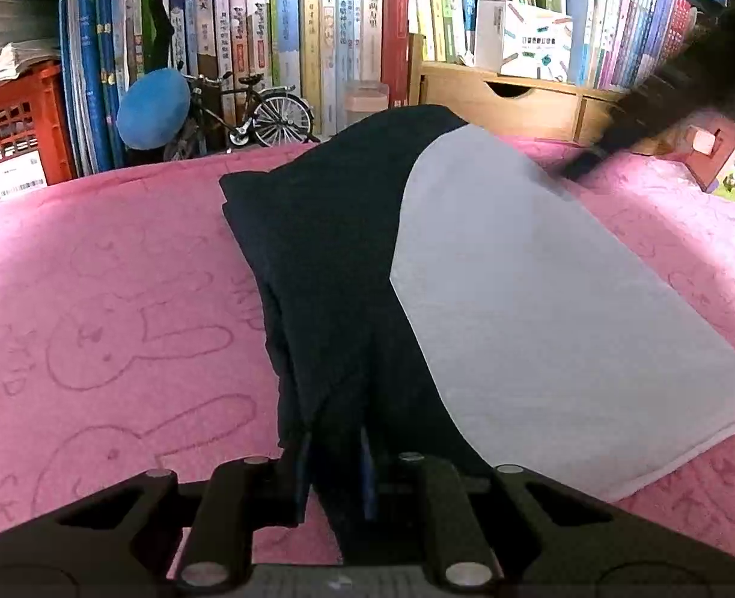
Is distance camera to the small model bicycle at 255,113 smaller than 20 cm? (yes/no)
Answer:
No.
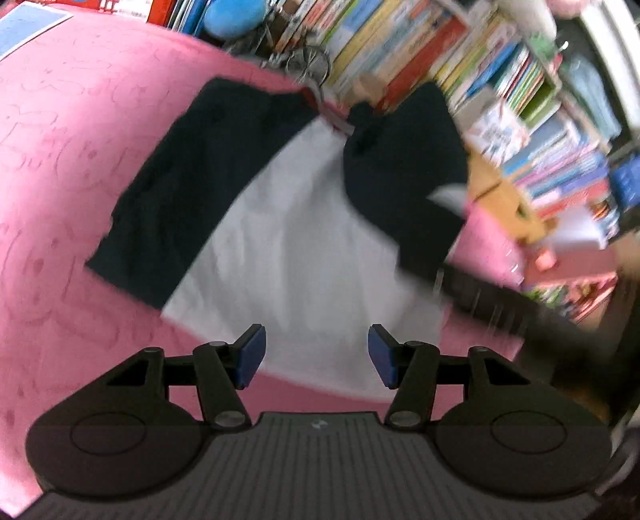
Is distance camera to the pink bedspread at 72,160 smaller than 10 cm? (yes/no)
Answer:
No.
